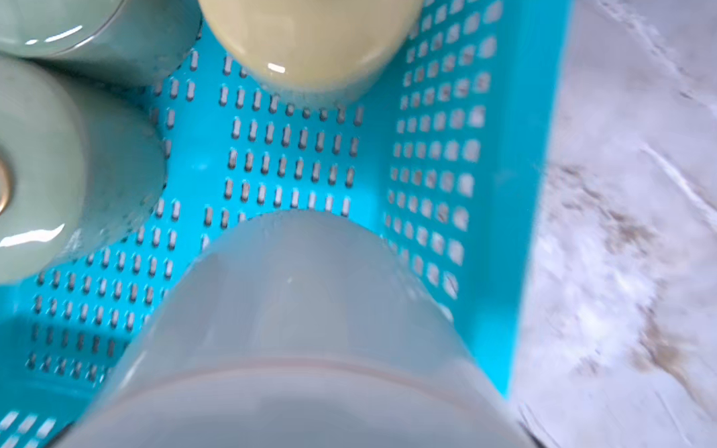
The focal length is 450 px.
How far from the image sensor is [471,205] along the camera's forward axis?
148mm

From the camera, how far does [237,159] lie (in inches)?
9.09

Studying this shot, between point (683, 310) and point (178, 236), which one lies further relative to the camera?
point (683, 310)

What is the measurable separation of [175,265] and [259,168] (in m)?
0.068

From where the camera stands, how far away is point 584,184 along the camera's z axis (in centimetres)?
24.8

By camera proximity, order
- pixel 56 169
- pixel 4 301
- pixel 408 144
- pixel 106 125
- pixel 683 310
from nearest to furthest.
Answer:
pixel 56 169 < pixel 106 125 < pixel 408 144 < pixel 4 301 < pixel 683 310

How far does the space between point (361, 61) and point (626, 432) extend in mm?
233

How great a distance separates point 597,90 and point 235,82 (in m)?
0.184

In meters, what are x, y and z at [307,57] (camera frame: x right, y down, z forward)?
(-0.017, -0.050, 0.140)

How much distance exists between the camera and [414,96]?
20.5 centimetres

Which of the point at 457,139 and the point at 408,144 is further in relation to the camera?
the point at 408,144

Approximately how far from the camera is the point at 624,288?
25.5cm

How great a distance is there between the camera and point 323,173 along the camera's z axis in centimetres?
23.4

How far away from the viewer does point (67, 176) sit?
0.140m

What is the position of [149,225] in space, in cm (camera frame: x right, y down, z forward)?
(-11.3, 0.1, 23.1)

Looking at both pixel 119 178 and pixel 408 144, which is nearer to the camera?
pixel 119 178

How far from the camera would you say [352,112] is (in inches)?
9.09

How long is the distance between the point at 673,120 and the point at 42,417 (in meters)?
0.354

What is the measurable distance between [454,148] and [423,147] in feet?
0.095

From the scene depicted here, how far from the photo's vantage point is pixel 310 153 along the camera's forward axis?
232 millimetres

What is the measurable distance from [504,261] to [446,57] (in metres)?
0.080

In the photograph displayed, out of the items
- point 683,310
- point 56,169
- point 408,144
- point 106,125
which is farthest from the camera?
point 683,310

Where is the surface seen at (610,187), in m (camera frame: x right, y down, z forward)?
(0.125, -0.019, 0.249)
